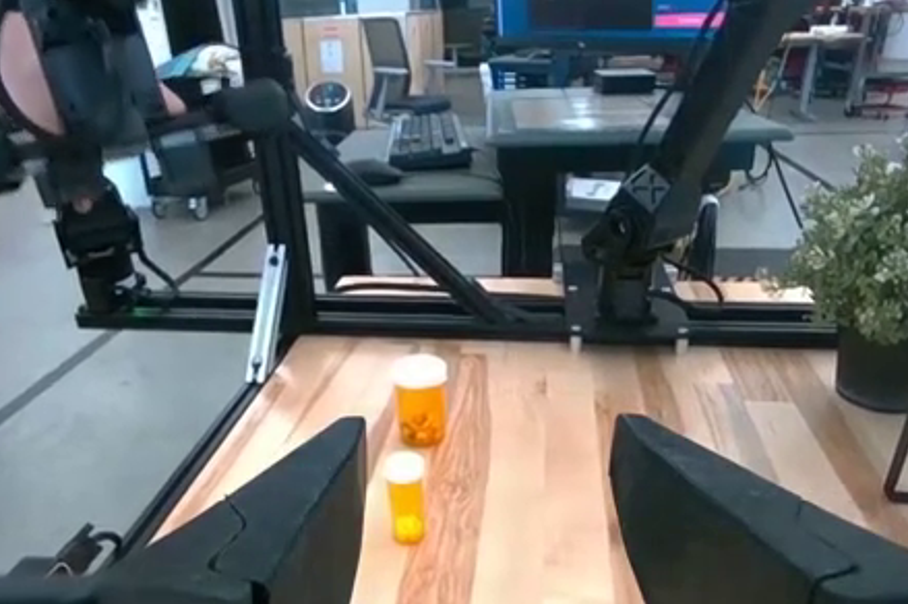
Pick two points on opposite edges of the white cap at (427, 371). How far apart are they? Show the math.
True size ≈ 4.4 cm
Edges: (394, 371), (447, 371)
Apparent size = 447 − 394 = 53 px
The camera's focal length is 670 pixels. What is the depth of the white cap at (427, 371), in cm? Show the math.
Distance = focal length × true size ÷ apparent size = 670 × 4.4 ÷ 53 = 55.6 cm
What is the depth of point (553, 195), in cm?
107.1
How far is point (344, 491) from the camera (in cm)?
9.0
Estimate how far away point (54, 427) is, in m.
2.143
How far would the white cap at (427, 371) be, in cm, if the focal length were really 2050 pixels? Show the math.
Distance = focal length × true size ÷ apparent size = 2050 × 4.4 ÷ 53 = 170.2 cm
